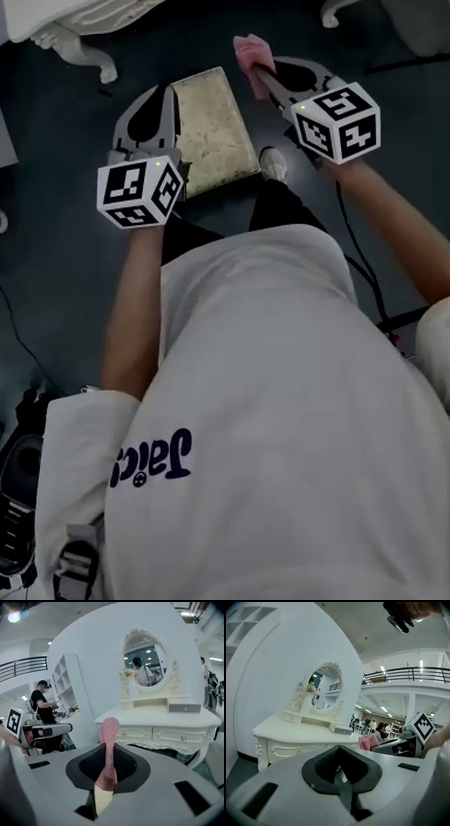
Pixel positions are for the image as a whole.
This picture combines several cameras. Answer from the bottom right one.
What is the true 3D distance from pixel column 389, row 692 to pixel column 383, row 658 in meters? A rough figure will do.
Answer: About 2.5m.
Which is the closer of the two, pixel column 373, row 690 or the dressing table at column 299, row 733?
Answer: The dressing table at column 299, row 733.
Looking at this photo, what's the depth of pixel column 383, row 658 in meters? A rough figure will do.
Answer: About 2.6m.
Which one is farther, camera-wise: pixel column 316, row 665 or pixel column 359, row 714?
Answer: Pixel column 359, row 714.
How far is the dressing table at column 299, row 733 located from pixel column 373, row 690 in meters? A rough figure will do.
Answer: About 3.1m.
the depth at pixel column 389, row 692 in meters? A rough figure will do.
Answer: About 2.0m.
